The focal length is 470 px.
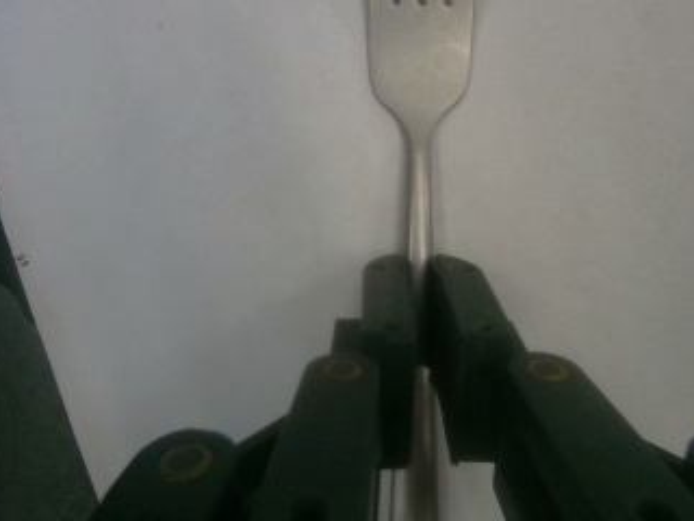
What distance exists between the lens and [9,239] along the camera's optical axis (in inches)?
4.57

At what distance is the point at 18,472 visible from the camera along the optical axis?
0.143 metres

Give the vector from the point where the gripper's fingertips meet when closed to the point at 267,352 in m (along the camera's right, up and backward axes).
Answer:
(-0.035, -0.015, -0.002)

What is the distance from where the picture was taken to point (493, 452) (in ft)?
0.240

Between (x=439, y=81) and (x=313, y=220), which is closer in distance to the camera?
(x=439, y=81)

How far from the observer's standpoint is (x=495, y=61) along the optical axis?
107 mm

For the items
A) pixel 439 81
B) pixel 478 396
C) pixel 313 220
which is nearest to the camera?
pixel 478 396

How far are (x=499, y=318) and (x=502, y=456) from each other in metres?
0.021

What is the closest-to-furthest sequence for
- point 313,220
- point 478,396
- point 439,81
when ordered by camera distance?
point 478,396 < point 439,81 < point 313,220

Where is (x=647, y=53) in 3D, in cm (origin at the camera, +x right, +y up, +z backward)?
(7.0, 4.8, -10.5)

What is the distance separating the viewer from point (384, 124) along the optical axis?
10.7 centimetres

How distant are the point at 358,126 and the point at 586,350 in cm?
7.6

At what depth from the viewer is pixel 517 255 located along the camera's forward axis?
10.9cm

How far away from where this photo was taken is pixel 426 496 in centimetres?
9.3

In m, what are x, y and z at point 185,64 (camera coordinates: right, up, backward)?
(-0.037, 0.046, -0.112)

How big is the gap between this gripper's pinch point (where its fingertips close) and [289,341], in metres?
0.032

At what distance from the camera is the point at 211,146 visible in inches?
4.41

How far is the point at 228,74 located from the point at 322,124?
2.5 cm

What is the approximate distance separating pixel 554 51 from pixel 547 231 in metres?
0.042

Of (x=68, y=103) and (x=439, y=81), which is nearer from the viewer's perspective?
(x=439, y=81)

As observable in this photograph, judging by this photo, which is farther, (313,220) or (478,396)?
(313,220)

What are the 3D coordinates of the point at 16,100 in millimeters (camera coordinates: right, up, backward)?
(-77, 37, -115)

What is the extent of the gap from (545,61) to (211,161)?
8.1cm

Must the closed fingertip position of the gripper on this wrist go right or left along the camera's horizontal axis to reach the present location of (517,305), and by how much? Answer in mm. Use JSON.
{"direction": "right", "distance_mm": 24}

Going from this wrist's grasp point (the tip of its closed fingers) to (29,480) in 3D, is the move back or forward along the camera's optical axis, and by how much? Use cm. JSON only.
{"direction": "forward", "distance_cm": 3.1}

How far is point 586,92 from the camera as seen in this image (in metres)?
0.106
